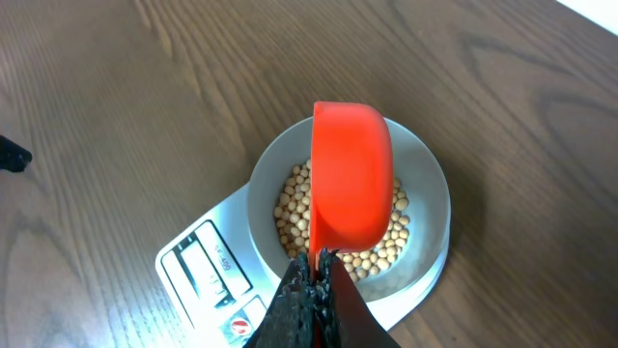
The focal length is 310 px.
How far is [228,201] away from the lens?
261mm

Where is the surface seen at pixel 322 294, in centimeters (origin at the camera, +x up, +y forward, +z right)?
(-2.9, 7.5, 0.4)

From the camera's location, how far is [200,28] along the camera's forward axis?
36.8 cm

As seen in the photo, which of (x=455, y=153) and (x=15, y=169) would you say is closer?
(x=15, y=169)

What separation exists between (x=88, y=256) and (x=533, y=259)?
1.229 ft

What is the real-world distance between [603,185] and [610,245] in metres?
0.048

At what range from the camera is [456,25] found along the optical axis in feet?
1.061

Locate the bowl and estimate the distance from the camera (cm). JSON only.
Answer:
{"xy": [431, 184], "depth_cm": 19.1}

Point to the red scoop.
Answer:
(352,174)

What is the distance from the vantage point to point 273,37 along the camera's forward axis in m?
0.349

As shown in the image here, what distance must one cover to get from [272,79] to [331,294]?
288mm

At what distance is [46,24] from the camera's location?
407 millimetres

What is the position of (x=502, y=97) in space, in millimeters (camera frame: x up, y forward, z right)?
(70, 288, 182)

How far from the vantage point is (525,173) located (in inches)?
10.24

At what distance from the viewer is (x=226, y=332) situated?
0.753 ft

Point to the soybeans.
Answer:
(387, 241)

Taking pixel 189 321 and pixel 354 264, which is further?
pixel 189 321

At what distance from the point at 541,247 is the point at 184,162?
0.314 meters

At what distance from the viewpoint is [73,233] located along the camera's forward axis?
293 mm

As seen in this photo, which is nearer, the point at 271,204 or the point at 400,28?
the point at 271,204
